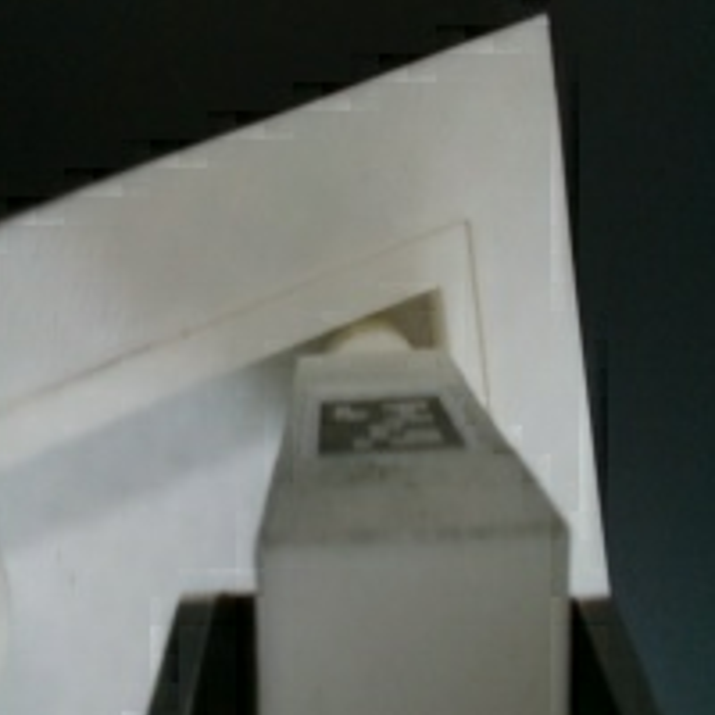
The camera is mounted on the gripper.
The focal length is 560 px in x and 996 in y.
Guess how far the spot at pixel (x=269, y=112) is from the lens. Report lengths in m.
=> About 0.141 meters.
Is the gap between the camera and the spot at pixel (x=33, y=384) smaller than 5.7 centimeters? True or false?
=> False.
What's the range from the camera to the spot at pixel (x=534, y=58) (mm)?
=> About 114 millimeters.
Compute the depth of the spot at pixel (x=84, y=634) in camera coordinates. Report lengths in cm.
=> About 14.7 centimeters.
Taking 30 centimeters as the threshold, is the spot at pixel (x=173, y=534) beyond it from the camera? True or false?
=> False.
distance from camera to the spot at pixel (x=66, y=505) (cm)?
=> About 14.4 centimeters.
